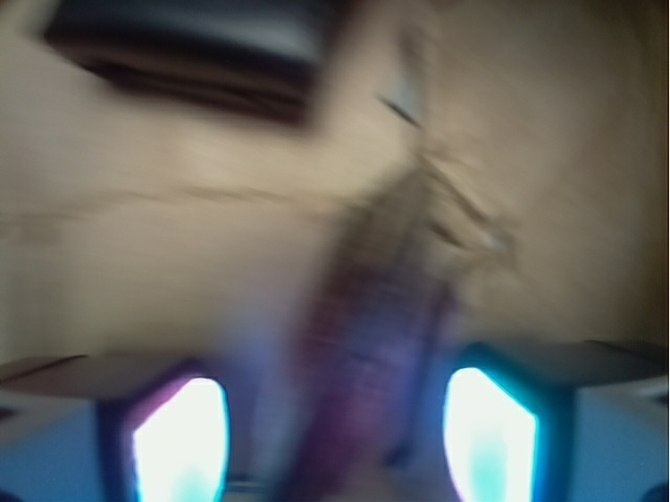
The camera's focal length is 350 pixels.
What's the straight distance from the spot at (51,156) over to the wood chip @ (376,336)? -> My estimate is 77 mm.
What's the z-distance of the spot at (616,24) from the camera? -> Looks like 71 mm.
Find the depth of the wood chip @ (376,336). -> The camera is 75 mm from the wood chip @ (376,336).
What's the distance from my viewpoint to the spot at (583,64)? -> Maybe 72 mm.
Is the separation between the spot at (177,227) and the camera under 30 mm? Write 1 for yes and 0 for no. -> 0
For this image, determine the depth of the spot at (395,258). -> The camera is 75 mm from the spot at (395,258).
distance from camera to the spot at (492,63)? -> 72 mm from the camera.
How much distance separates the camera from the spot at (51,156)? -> That's 66 mm.
